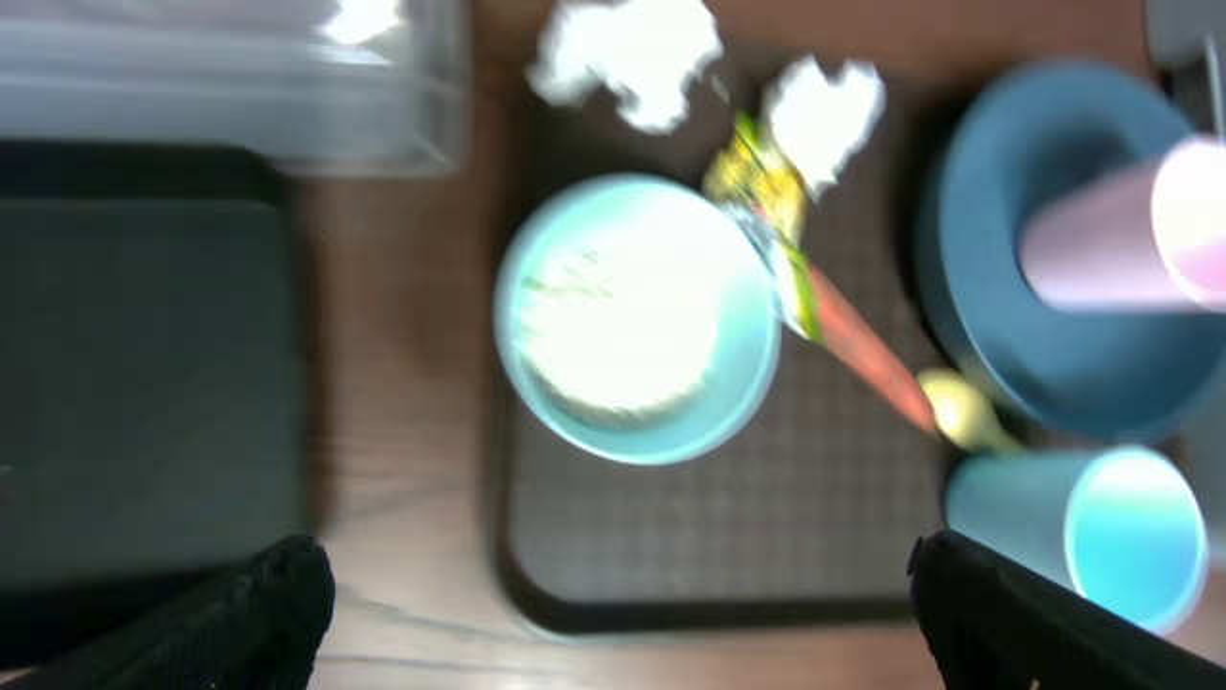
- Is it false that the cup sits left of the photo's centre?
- Yes.
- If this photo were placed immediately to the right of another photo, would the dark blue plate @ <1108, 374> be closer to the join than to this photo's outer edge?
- No.
